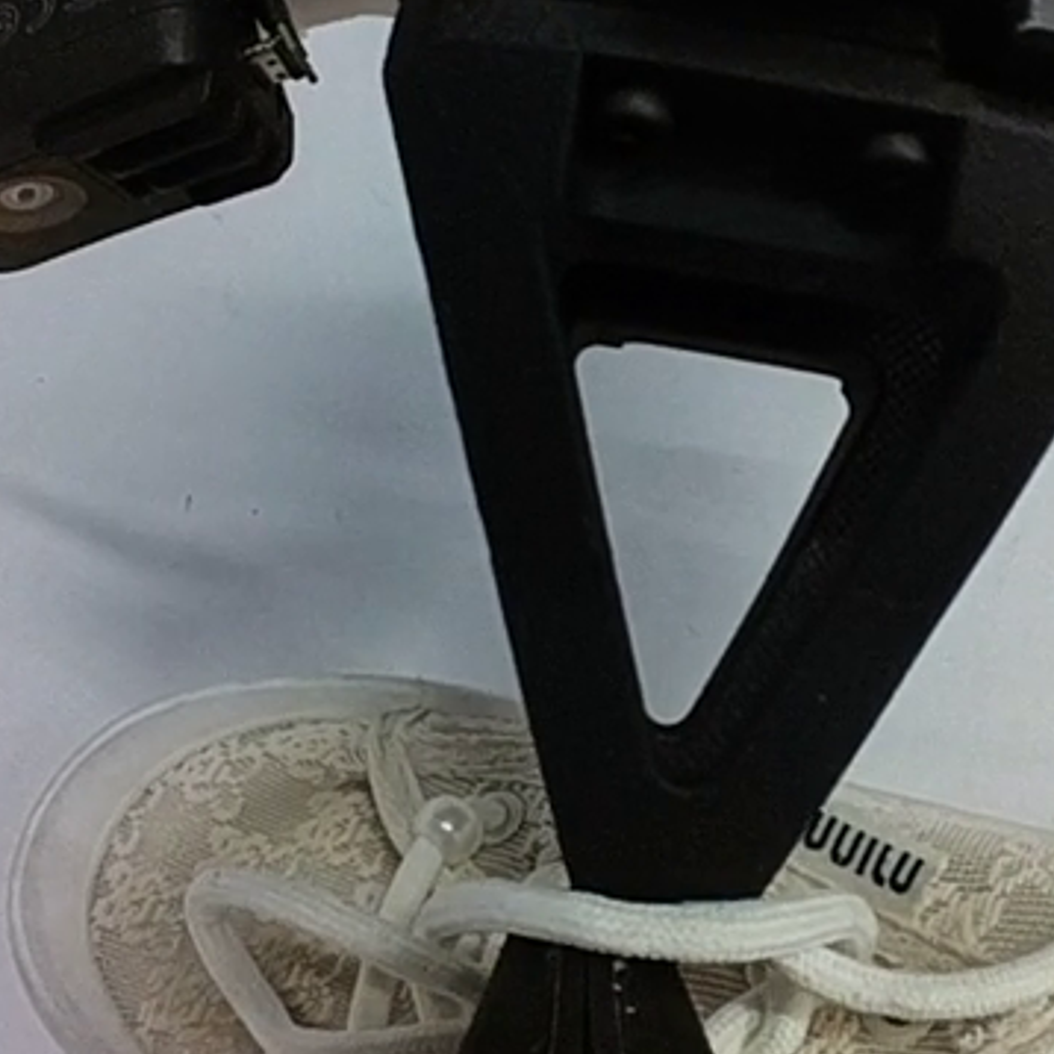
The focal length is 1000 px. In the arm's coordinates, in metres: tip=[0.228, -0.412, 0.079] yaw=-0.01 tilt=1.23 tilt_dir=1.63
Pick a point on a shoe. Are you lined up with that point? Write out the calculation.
Shoe: pixel (198, 993)
Spot straight below the gripper: (599, 930)
Error right in the image ≈ -0.069 m
Error up in the image ≈ -0.002 m
Image right, in the arm's axes = (cos(yaw), sin(yaw)) = (cos(-0.01), sin(-0.01)) = (1.000, -0.010)
Image up, in the arm's axes = (-sin(yaw), cos(yaw)) = (0.010, 1.000)
Move = error right × image right + error up × image up = -0.069 × (1.000, -0.010) + (-0.002) × (0.010, 1.000) = (-0.069, -0.001) m
Goal = tip + move = (0.228, -0.412) + (-0.069, -0.001) = (0.159, -0.413) m
Distance to move = √((-0.069)² + (-0.001)²) = 0.069 m
Lined up (within 0.02 m)? 0.069 ≥ 0.02, so no
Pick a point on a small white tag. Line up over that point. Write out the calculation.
Small white tag: pixel (840, 846)
Spot straight below the gripper: (599, 930)
Error right in the image ≈ 0.026 m
Error up in the image ≈ 0.012 m
Image right, in the arm's axes = (cos(yaw), sin(yaw)) = (cos(-0.01), sin(-0.01)) = (1.000, -0.010)
Image up, in the arm's axes = (-sin(yaw), cos(yaw)) = (0.010, 1.000)
Move = error right × image right + error up × image up = 0.026 × (1.000, -0.010) + 0.012 × (0.010, 1.000) = (0.026, 0.012) m
Goal = tip + move = (0.228, -0.412) + (0.026, 0.012) = (0.254, -0.400) m
Distance to move = √(0.026² + 0.012²) = 0.029 m
Lined up to begin with (within 0.02 m)? 0.029 ≥ 0.02, so no
